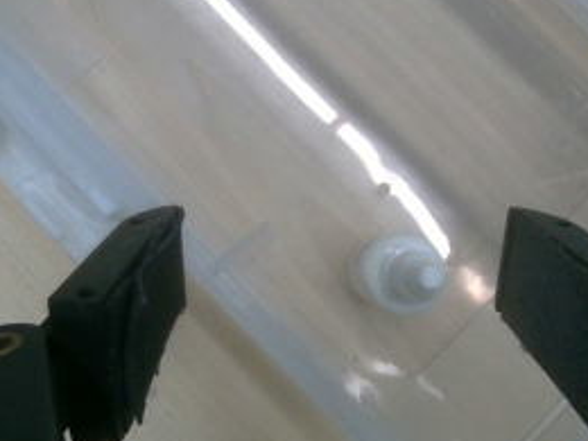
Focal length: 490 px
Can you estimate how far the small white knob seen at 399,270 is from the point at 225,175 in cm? I get 9.3 centimetres.
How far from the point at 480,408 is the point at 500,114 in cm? Somewhere around 14.0 centimetres.
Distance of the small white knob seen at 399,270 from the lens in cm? Close to 23.1 centimetres.
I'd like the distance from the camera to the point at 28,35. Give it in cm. Roughly 23.3 centimetres.
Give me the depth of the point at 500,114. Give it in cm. Around 23.8 centimetres.
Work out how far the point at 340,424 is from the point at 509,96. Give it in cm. I'd say 17.6 centimetres.
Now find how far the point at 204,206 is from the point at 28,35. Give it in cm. ~12.0 centimetres
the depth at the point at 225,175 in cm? The depth is 23.3 centimetres.
